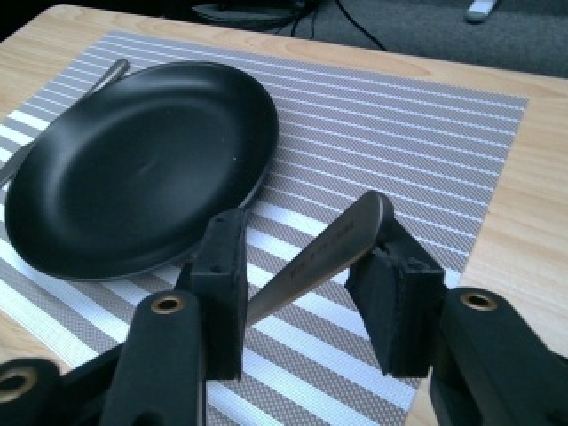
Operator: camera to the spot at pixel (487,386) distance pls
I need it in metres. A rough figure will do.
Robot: 0.05
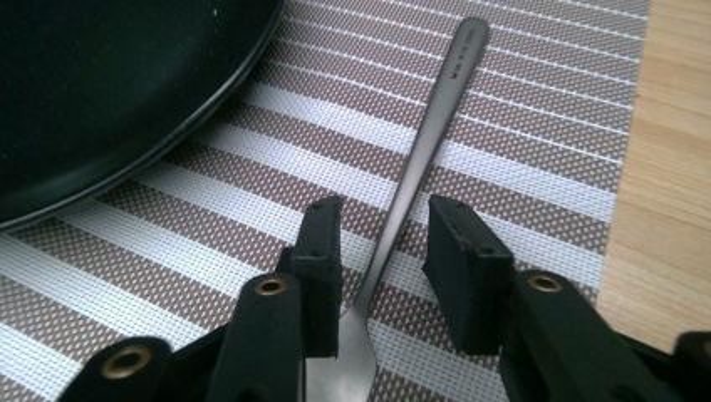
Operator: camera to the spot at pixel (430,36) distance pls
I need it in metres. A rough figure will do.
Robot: 0.15
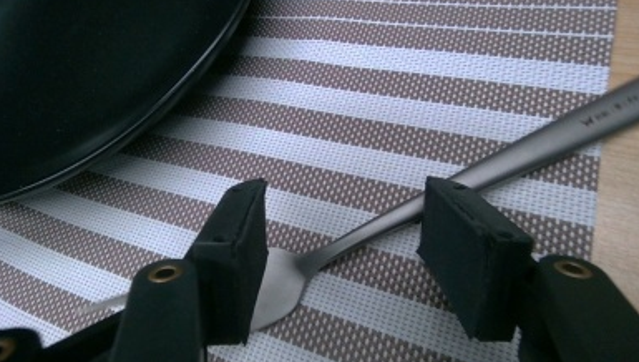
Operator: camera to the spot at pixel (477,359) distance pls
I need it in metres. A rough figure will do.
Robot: 0.09
